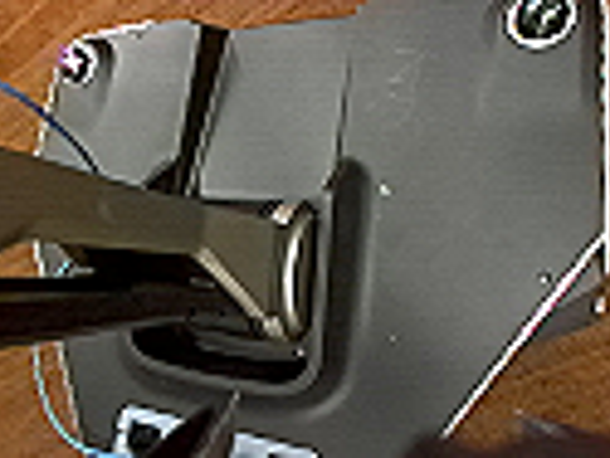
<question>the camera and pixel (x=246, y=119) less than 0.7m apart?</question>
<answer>yes</answer>
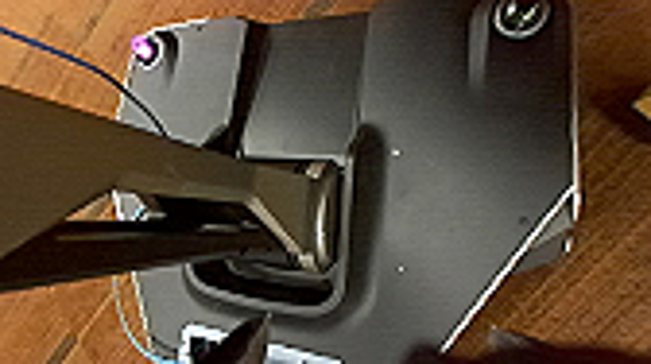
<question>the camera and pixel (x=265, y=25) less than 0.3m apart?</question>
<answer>no</answer>
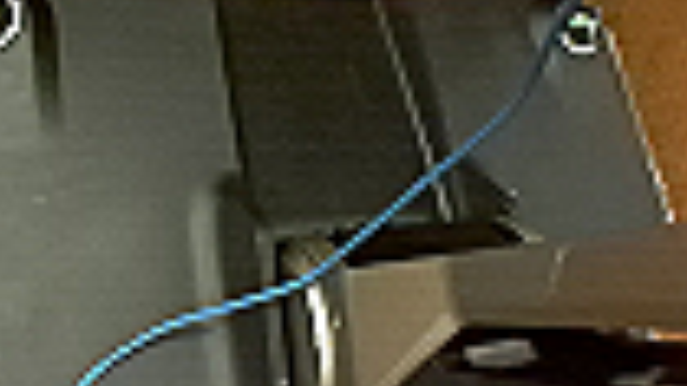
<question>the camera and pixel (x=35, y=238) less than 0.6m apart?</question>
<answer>yes</answer>
